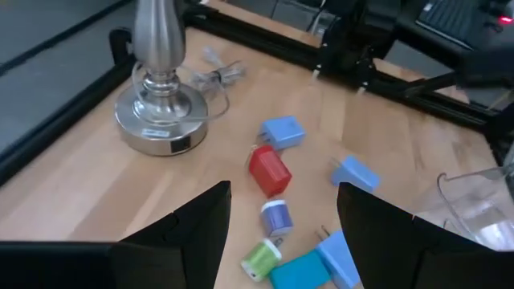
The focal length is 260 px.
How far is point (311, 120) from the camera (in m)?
0.48
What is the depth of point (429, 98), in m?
0.59
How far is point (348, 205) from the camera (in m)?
0.09
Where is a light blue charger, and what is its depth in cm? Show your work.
Pixel: (283, 132)
Opposite edges: (262, 138), (301, 127)
Size in pixels = √((301 − 262)² + (138 − 127)²) = 41 px
Actual size ≈ 6.4 cm
Distance = focal length × actual size / size in pixels = 260 × 6.4 / 41 = 40.6 cm
